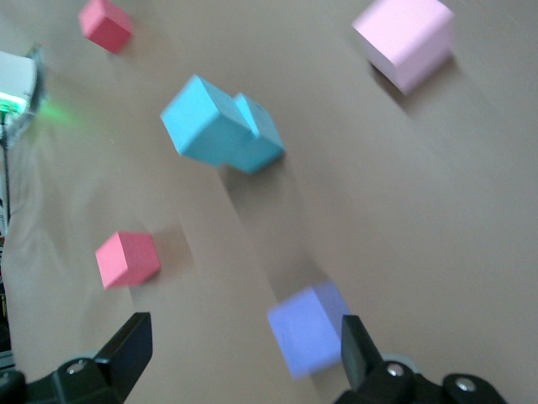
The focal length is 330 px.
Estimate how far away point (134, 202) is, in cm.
55.1
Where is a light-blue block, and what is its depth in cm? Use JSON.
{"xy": [206, 125], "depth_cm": 32.0}
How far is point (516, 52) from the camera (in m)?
0.299
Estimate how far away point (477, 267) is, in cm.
29.2
